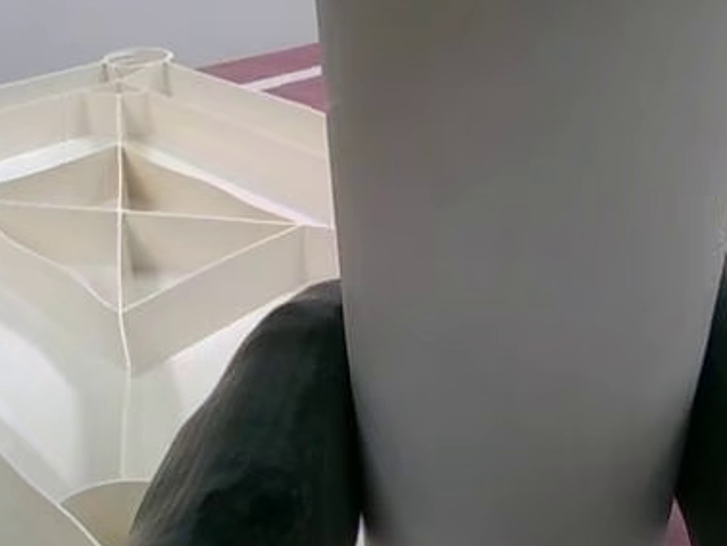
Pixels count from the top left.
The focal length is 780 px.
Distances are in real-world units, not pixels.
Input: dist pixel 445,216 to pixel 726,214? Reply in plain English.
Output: They're about 2.4 cm apart.
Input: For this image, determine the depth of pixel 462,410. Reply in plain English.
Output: About 6.8 cm from the camera.
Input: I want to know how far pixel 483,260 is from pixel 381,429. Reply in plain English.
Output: 2.3 cm or so.
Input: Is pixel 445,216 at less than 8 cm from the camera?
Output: yes
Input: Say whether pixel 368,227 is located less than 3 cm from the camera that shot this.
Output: no
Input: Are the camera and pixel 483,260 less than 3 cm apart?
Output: no
